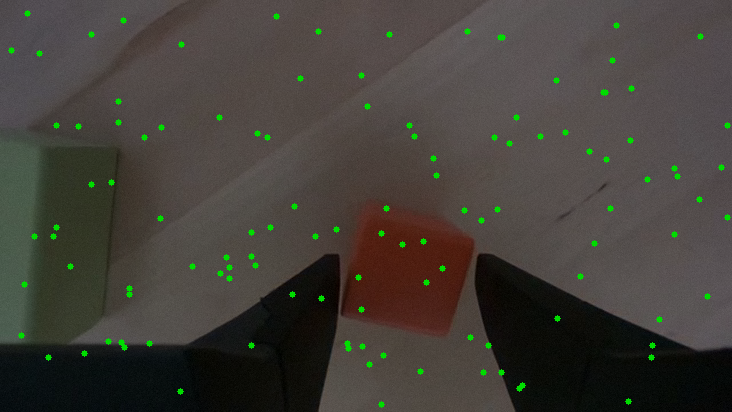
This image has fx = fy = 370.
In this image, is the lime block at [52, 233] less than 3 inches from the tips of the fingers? No
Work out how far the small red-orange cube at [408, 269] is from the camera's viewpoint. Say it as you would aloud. Four inches
